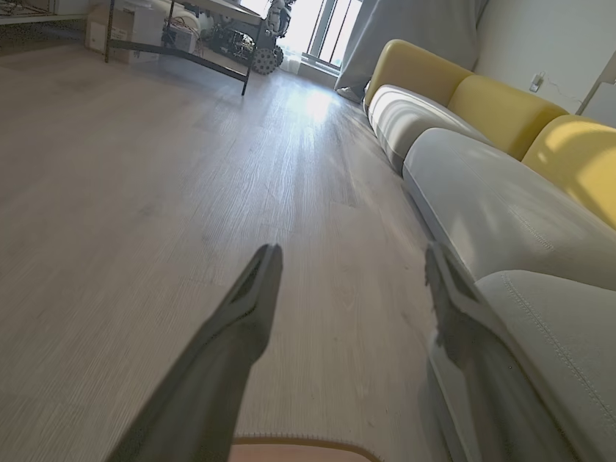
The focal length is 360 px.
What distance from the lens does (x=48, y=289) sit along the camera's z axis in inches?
27.92

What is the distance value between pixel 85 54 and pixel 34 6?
0.304 metres

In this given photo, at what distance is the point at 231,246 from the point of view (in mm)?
966

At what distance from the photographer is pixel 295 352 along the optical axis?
0.744 metres

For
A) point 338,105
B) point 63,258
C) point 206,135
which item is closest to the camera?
point 63,258

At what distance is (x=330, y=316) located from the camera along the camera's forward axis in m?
0.857

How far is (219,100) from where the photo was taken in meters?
1.980

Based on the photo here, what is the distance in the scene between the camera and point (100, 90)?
1569mm

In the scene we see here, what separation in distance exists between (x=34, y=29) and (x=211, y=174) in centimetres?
158.1

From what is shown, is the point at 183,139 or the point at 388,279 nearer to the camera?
the point at 388,279

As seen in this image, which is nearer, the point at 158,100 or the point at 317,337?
the point at 317,337

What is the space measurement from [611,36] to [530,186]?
56.91 inches

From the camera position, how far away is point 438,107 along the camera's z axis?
6.943 feet

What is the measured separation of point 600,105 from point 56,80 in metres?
2.560

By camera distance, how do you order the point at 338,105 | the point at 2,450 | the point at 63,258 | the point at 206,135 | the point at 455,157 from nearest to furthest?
1. the point at 2,450
2. the point at 63,258
3. the point at 455,157
4. the point at 206,135
5. the point at 338,105

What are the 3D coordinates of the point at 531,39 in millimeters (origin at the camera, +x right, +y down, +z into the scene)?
(1646, -1428, 2360)

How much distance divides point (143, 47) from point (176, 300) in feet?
5.646

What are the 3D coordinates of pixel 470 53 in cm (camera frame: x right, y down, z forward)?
(152.2, -167.7, 311.8)

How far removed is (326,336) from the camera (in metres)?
0.802

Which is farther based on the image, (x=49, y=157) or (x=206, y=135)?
(x=206, y=135)

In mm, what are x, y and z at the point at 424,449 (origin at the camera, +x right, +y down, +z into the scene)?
(209, 395, 638)

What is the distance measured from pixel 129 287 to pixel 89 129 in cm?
76.1

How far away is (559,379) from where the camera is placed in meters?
0.421
